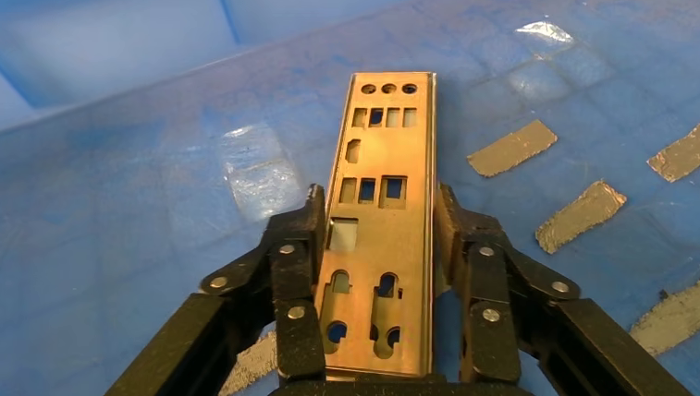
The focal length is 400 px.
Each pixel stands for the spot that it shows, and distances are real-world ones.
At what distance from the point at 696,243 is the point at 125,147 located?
0.28 m

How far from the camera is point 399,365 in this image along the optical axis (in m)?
0.14

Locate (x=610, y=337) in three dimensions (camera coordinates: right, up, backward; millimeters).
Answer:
(57, -30, -86)

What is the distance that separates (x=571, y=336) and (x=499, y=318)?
1.8 cm

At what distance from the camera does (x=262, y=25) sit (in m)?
0.26

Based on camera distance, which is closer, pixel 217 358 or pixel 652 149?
pixel 217 358

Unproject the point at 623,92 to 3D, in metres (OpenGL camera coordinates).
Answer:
(0.149, 0.058, -0.213)

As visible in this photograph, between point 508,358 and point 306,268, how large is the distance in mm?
54

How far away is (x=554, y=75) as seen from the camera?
22.6 cm

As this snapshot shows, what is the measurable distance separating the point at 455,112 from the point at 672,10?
0.574ft

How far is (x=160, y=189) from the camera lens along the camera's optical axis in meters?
0.20

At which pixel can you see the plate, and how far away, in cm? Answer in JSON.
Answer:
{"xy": [385, 162], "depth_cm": 18.7}

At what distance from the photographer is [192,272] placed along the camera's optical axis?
0.17 m

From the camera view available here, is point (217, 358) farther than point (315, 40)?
No

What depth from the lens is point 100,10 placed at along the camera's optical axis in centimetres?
21.8

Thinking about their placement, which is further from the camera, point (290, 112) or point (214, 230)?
point (290, 112)

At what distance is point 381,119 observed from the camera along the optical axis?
20.3 cm

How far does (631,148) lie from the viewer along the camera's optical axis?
0.19 meters
